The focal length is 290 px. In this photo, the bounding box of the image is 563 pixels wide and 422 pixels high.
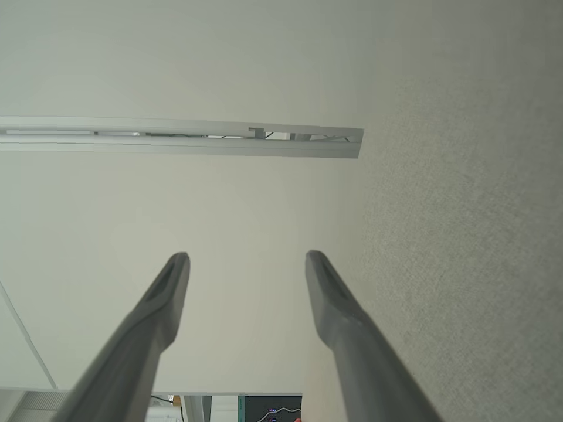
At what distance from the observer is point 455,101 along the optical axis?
0.190m

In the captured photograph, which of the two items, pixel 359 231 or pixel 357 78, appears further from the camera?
pixel 357 78

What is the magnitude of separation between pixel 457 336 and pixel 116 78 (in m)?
0.706

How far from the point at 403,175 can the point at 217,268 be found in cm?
64.9

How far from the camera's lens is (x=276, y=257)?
2.614 ft

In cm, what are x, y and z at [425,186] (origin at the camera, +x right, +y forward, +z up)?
(9.8, 21.3, 1.6)

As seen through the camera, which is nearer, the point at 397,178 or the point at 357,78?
the point at 397,178

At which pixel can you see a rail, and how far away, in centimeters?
(115, 138), 63.4 centimeters

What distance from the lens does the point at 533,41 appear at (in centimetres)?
14.2

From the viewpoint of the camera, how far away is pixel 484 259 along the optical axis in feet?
0.523

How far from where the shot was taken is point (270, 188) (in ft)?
2.349

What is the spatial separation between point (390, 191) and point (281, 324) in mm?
750

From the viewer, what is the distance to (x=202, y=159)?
67.2 cm

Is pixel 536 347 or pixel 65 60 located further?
pixel 65 60

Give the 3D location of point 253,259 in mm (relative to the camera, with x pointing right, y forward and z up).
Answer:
(-80, 794, -137)

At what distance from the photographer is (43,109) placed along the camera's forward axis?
1.932ft

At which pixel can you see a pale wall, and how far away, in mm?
(104, 58), 569 mm

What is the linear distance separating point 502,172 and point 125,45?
0.667 meters

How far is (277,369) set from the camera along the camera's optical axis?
986 mm
